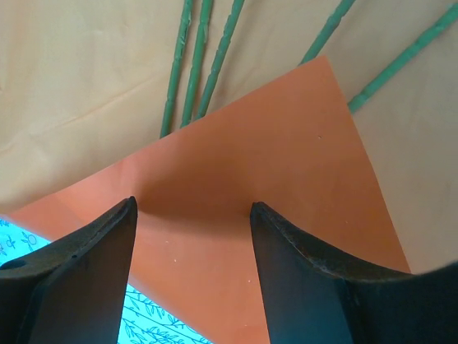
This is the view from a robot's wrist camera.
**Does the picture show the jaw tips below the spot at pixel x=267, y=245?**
no

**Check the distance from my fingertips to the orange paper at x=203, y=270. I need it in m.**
0.052 metres

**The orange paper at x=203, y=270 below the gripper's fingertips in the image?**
yes

